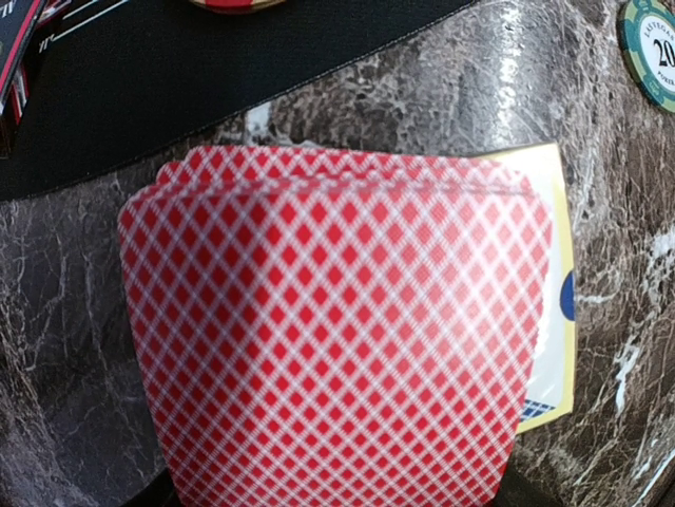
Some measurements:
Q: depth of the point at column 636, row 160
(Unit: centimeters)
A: 7.6
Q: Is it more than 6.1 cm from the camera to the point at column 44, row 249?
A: Yep.
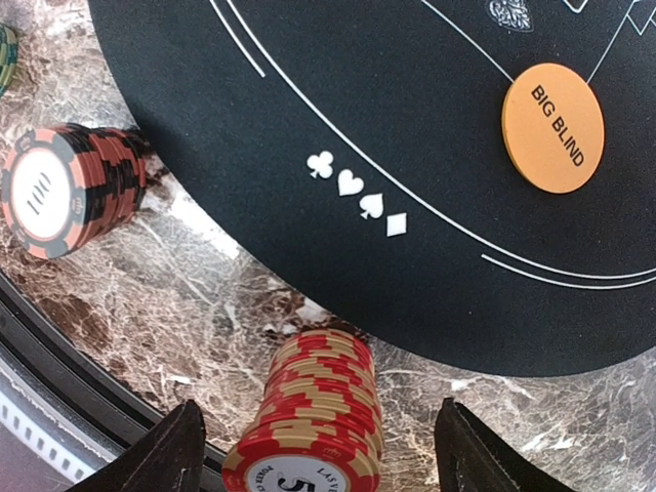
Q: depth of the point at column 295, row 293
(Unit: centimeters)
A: 12.6
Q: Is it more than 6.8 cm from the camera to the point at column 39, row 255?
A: Yep.
